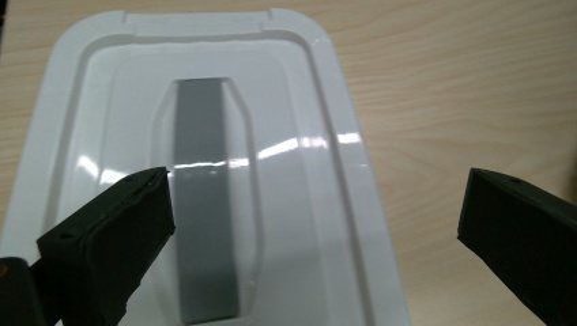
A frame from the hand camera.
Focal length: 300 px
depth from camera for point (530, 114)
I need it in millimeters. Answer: 200
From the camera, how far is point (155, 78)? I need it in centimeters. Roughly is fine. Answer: 18
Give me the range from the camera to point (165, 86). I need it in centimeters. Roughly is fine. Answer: 18
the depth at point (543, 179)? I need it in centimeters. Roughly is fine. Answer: 18
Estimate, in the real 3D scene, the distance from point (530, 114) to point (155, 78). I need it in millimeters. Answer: 247
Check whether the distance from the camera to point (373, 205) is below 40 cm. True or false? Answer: True.
